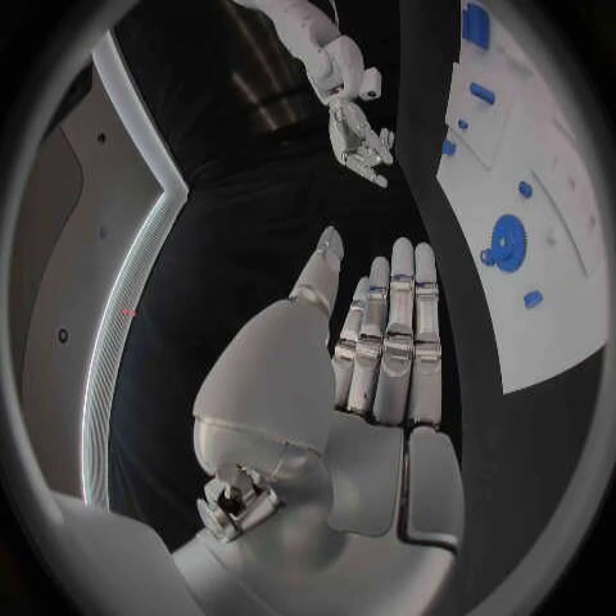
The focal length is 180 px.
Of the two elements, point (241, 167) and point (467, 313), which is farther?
point (241, 167)

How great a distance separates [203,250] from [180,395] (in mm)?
711

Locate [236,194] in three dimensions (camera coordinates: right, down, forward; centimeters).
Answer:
(-55.3, -67.3, 112.4)

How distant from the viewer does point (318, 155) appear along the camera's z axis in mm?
1112

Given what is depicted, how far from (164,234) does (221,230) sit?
68.2 centimetres

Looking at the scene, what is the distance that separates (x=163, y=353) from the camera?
764 mm

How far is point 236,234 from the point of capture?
3.166 feet

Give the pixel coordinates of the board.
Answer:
(553, 322)

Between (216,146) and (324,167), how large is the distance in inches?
38.46

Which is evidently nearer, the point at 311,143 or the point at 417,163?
the point at 417,163

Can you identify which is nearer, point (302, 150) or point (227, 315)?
point (227, 315)

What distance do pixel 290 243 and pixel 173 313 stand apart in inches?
30.04

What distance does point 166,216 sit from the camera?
3.769ft

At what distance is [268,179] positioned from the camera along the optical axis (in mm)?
1110

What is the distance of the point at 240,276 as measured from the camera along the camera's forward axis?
33.23 inches

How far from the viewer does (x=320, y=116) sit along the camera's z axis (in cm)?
98.1

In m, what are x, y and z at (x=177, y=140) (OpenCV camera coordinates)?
(-1.216, -1.220, 1.026)

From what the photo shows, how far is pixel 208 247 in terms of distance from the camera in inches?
38.74
